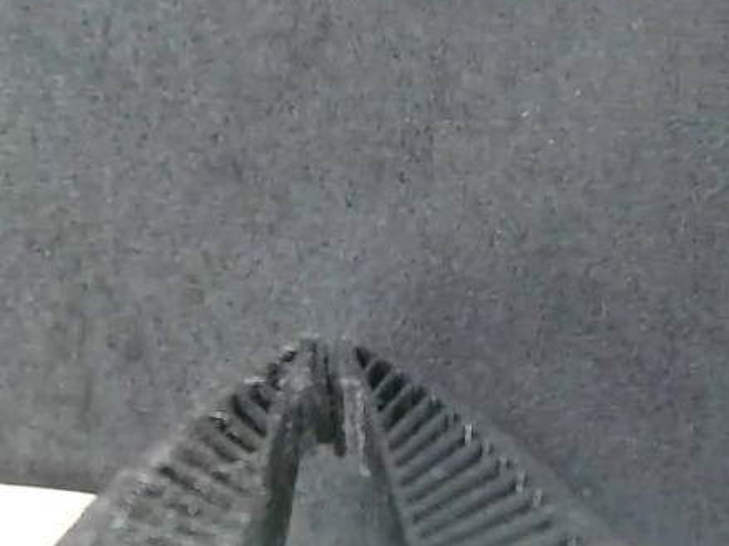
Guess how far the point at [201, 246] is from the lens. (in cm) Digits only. 15
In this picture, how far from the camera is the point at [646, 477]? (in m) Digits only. 0.15
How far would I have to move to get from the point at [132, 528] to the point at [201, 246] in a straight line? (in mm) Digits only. 71
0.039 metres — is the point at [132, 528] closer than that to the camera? no
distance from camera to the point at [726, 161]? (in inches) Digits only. 6
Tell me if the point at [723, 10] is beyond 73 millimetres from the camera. yes
